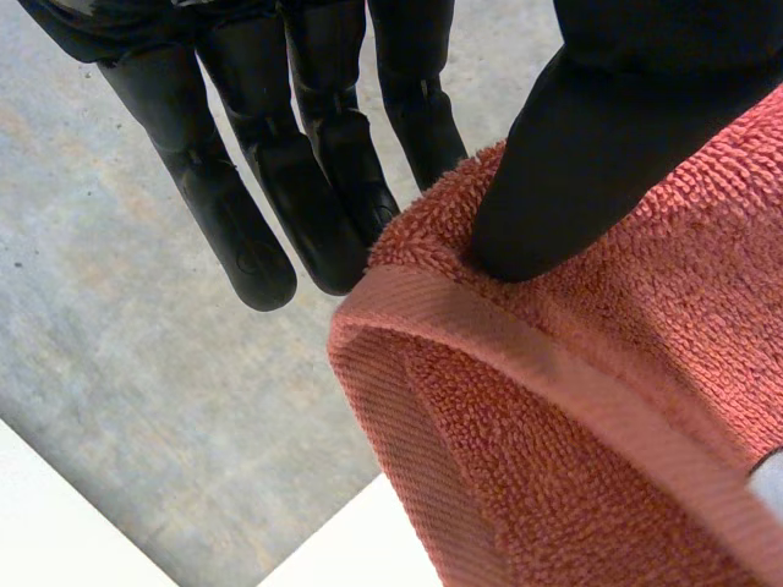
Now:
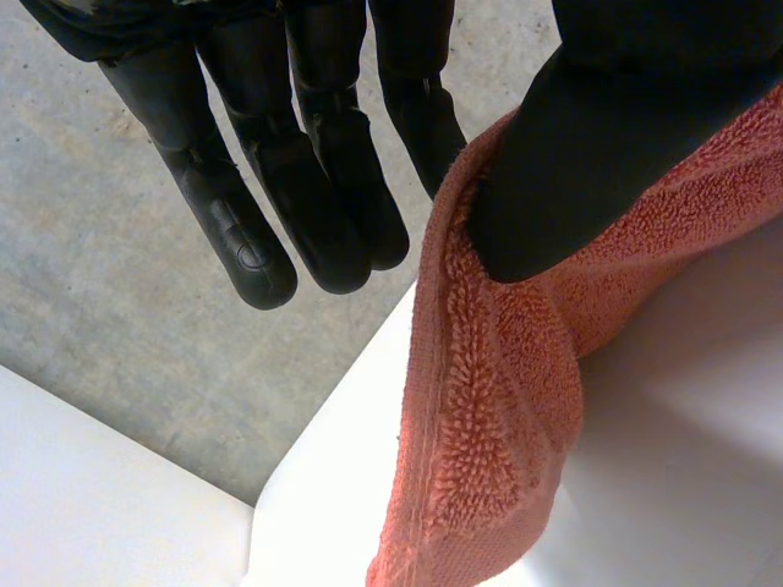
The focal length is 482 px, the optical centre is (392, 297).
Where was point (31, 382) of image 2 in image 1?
[26, 441]
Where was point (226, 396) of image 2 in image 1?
[226, 495]
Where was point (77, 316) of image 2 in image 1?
[95, 380]
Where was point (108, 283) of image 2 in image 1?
[136, 352]
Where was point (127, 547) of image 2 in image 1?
out of view
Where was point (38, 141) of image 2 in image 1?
[109, 198]
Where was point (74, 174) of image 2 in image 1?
[134, 236]
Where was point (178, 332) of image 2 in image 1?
[194, 417]
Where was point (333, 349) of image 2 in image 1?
[350, 466]
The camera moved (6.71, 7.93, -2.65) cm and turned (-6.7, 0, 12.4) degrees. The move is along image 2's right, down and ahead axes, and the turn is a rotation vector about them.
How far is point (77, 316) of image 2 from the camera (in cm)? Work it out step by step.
Same point in image 1: (95, 380)
Lens distortion: small
With the camera's turn undone = (95, 380) rotated by (6.7, 0, -12.4) degrees = (119, 384)
Shift in y = 384 - 316 = 68 px
Pixels from centre = 384 - 297 = 87 px
Depth = (focal length * move down - pixels from centre * move ahead) / shift = (482 * 7.93 - 87 * (-2.65)) / 68 = (3822.26 - (-230.55)) / 68 = 4052.81 / 68 = 59.6 cm
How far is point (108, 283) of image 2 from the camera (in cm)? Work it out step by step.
Same point in image 1: (136, 352)
Lens distortion: small
With the camera's turn undone = (136, 352) rotated by (6.7, 0, -12.4) degrees = (151, 349)
Shift in y = 349 - 283 = 66 px
Pixels from centre = 349 - 297 = 52 px
Depth = (focal length * move down - pixels from centre * move ahead) / shift = (482 * 7.93 - 52 * (-2.65)) / 66 = (3822.26 - (-137.8)) / 66 = 3960.06 / 66 = 60.0 cm
